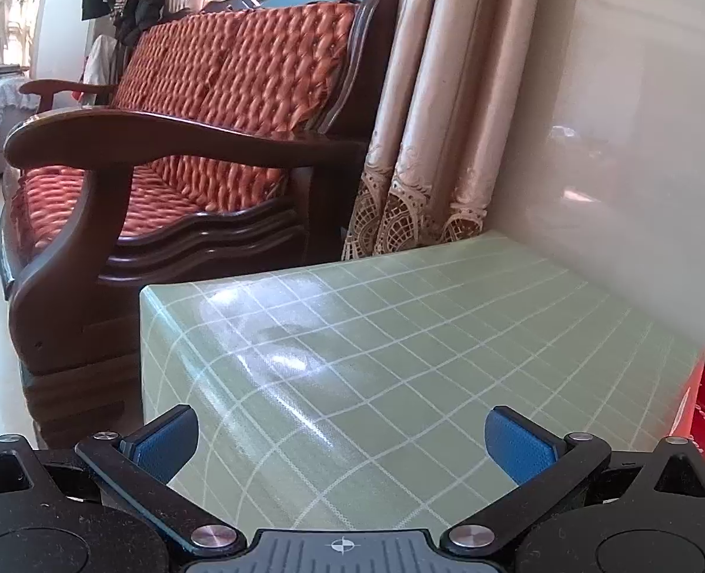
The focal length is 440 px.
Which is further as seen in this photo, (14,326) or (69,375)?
(69,375)

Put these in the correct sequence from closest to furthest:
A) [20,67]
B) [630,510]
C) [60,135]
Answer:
[630,510]
[60,135]
[20,67]

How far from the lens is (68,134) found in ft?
1.32

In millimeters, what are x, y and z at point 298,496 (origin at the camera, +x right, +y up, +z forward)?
(-24, -97, 185)

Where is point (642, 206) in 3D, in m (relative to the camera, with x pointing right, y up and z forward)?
(0.414, 0.118, 0.521)

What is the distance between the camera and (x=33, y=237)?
0.53 meters

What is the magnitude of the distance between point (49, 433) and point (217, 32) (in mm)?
1060

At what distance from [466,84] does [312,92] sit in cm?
27.9

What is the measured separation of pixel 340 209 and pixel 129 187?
371 mm

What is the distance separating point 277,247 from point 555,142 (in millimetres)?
487

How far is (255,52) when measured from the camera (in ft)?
2.91

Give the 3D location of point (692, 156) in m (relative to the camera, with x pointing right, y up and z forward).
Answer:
(0.469, 0.185, 0.451)

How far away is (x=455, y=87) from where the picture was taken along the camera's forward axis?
0.59m

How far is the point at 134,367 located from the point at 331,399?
487 mm

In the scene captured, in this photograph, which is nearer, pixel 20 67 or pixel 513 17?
pixel 513 17

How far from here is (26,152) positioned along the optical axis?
1.210 ft

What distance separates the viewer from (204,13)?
3.704ft

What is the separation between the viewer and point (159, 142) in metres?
0.49

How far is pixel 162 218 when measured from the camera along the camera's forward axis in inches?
30.48

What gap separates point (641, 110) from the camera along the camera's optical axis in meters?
0.49

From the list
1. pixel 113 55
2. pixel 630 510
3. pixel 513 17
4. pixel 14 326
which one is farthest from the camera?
pixel 113 55

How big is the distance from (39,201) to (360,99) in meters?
0.61

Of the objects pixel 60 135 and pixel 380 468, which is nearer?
pixel 380 468
